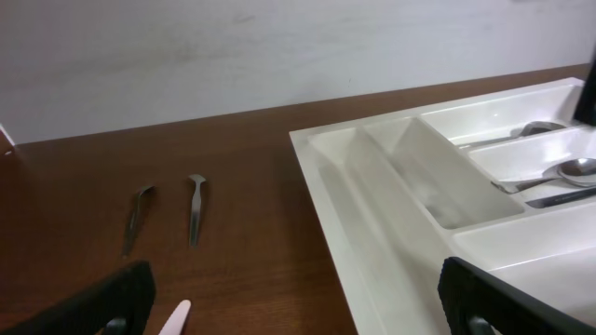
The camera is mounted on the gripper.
1. Quick one: fingertip distance to the metal utensil at (196,208)?
about 30.8 centimeters
2. Which side would I find the spoon at (575,170) on relative to my fingers, left or right?
right
